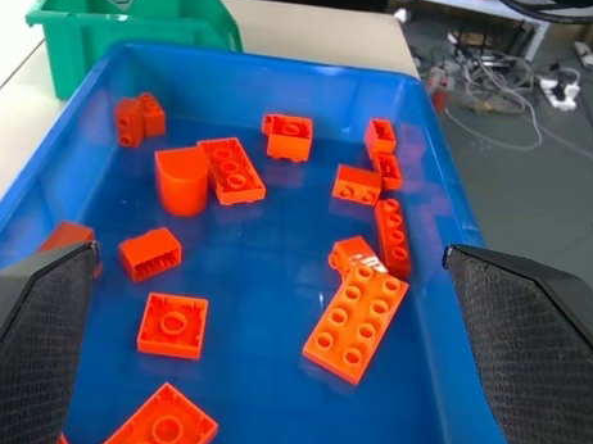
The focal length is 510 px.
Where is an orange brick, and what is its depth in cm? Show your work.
Position in the image: (347, 335)
Edges: (328, 306), (382, 335)
Size in pixels = sqrt((382 - 328)^2 + (335 - 306)^2) = 61 px
Physical size ≈ 2.9 cm
Distance from the camera = focal length * physical size / size in pixels = 510 * 2.9 / 61 = 24.2 cm
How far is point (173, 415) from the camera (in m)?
0.21
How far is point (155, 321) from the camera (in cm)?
24.9
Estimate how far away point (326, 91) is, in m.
0.38
